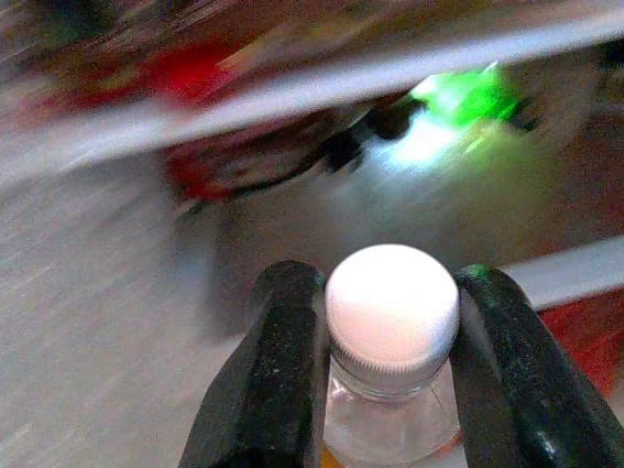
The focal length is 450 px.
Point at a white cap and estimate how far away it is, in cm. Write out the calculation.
Pixel: (392, 305)
Opposite edges: (392, 245), (392, 390)
Apparent span = 390 − 245 = 145 px
Real span ≈ 3.0 cm
Depth = focal length × real span / apparent span = 450 × 3.0 / 145 = 9.3 cm
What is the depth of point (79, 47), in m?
0.14
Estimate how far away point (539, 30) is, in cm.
14.8
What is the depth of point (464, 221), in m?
0.34
